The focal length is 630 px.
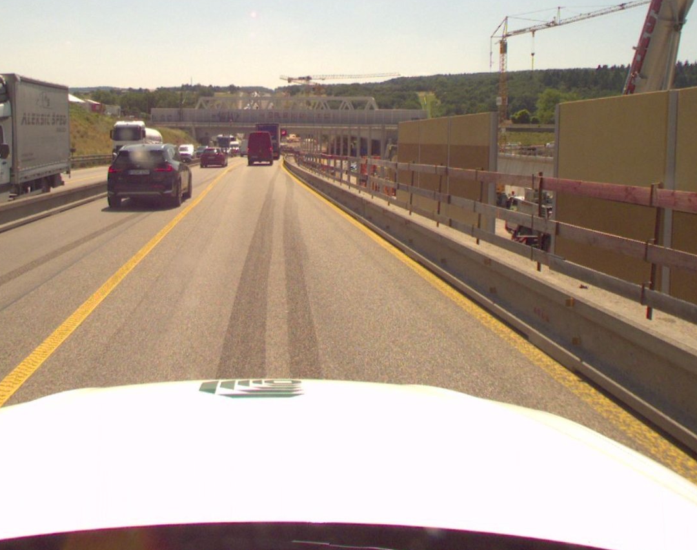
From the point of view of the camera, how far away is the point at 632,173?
1560cm

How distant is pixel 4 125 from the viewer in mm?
13215

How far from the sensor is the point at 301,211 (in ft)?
48.5

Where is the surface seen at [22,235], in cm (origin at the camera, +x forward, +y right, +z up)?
(1047, -585, 61)

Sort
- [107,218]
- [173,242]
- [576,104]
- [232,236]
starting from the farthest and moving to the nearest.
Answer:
[576,104] > [107,218] > [232,236] > [173,242]

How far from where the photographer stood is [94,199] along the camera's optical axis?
1696cm

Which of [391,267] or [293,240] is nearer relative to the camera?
[391,267]

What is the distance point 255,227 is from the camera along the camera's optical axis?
11.7m

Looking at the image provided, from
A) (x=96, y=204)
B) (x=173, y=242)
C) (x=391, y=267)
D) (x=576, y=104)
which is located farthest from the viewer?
(x=576, y=104)

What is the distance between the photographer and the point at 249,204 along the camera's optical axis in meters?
16.3

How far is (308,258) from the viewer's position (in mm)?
8615

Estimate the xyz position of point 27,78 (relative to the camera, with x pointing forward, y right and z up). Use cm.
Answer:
(1382, -794, 462)

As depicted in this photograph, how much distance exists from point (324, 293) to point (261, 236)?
423 cm

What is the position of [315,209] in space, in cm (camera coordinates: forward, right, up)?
(1520, -88, 155)

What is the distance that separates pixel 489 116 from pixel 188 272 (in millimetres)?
18667

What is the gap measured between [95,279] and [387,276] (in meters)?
3.39

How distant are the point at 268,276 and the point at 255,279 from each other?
22cm

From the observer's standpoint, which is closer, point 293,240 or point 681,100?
point 293,240

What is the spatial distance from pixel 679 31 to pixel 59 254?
2188 centimetres

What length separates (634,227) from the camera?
15783mm

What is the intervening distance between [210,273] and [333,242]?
119 inches

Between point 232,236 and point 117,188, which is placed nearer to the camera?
point 232,236

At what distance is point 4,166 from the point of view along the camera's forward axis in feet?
43.1
